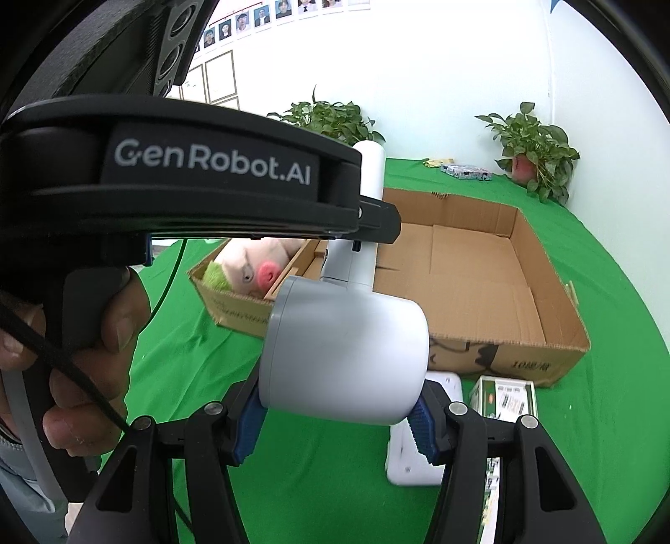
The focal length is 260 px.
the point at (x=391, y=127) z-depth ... 1.10 metres.
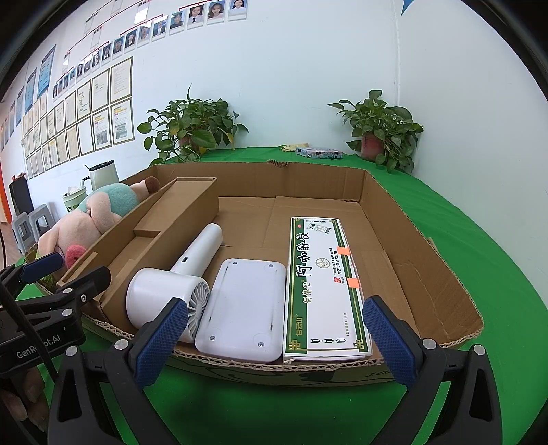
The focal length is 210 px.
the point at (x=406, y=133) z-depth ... 0.78 metres.
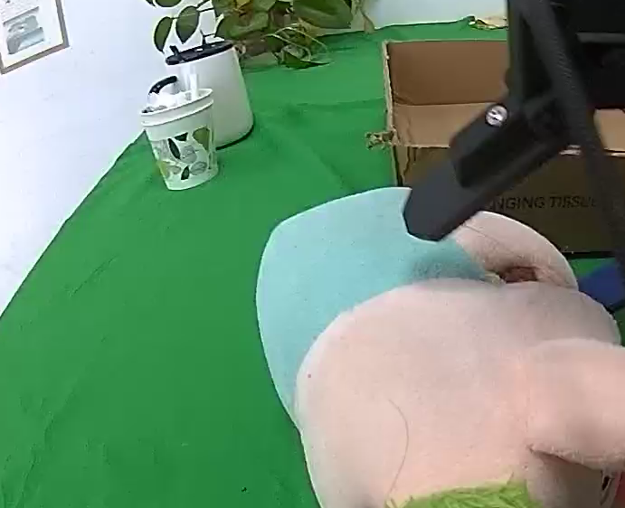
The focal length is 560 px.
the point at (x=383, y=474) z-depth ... 0.12 metres.
